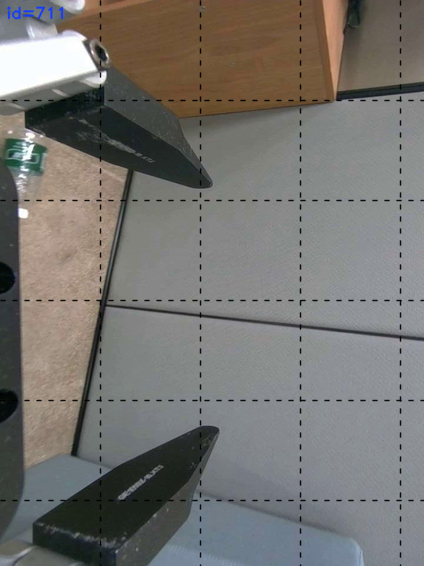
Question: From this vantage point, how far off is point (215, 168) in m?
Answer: Roughly 0.675m

